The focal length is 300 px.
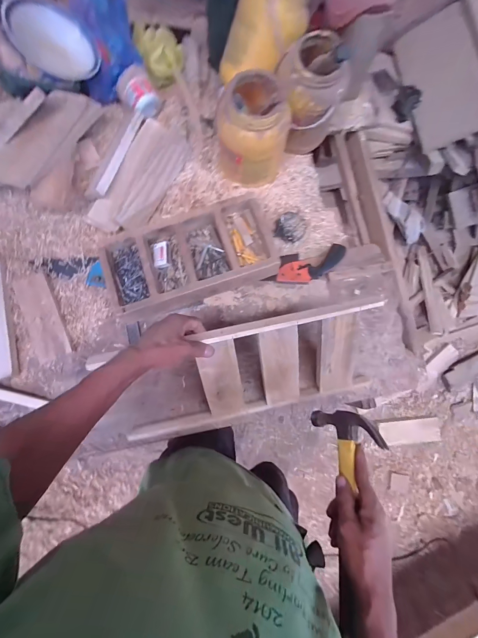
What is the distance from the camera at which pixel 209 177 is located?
765 millimetres

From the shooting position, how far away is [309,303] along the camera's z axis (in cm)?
71.8

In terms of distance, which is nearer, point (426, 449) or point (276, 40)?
point (276, 40)

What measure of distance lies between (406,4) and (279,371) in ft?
4.093

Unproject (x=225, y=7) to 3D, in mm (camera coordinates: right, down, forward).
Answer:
(-31, -712, 679)

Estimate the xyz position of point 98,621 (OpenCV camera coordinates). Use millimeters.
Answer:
(-83, 178, 175)

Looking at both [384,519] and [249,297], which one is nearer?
[384,519]

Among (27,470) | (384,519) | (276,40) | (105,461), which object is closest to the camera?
(27,470)

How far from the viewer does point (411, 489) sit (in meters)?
1.321

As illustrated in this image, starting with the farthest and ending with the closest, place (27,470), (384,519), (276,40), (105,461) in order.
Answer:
(105,461) > (276,40) > (384,519) > (27,470)

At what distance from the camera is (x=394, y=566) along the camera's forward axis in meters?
1.302

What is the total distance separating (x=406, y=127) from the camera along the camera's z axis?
0.982 metres

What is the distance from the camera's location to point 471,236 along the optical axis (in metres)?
1.349

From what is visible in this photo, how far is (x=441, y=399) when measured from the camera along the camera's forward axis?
1.325 m

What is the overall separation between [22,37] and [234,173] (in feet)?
1.640

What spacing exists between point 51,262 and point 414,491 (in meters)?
1.653

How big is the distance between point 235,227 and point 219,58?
1.526 ft

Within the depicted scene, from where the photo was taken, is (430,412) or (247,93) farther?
(430,412)

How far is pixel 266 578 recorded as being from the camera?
11.07 inches

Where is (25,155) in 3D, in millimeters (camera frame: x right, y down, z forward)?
(-453, -346, 628)

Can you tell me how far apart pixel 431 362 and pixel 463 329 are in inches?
8.23

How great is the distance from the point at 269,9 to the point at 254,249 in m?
0.493

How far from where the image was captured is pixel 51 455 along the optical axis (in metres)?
0.345
